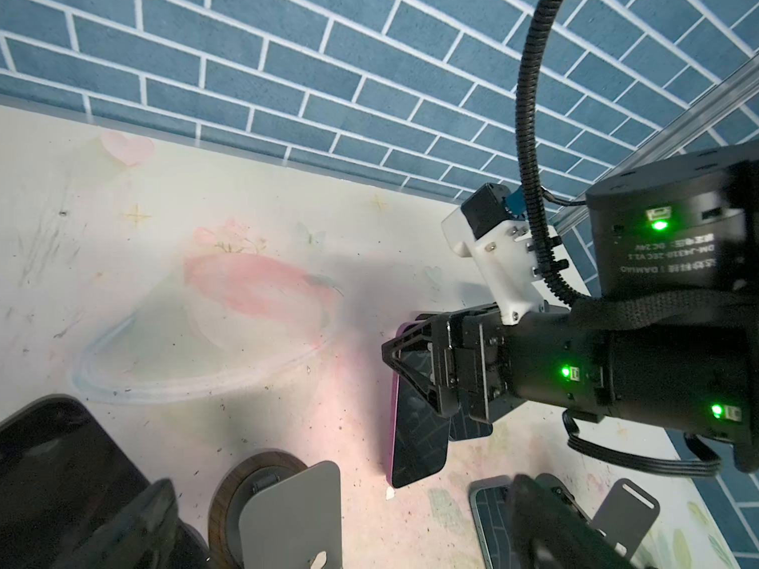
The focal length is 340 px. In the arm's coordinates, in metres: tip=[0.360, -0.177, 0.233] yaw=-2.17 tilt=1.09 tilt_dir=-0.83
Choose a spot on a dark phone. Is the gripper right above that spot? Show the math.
Dark phone: at (14, 501)
Going straight down, the gripper lands at: (244, 514)
Error right in the image ≈ -0.096 m
Error up in the image ≈ 0.002 m
Image right, in the arm's axes = (cos(yaw), sin(yaw)) = (cos(-2.17), sin(-2.17)) = (-0.564, -0.826)
Image up, in the arm's axes = (-sin(yaw), cos(yaw)) = (0.826, -0.564)
Move = error right × image right + error up × image up = -0.096 × (-0.564, -0.826) + 0.002 × (0.826, -0.564) = (0.056, 0.078) m
Goal = tip + move = (0.360, -0.177) + (0.056, 0.078) = (0.416, -0.099) m
Distance to move = √(0.056² + 0.078²) = 0.096 m
Lined up (within 0.02 m)? 0.096 ≥ 0.02, so no
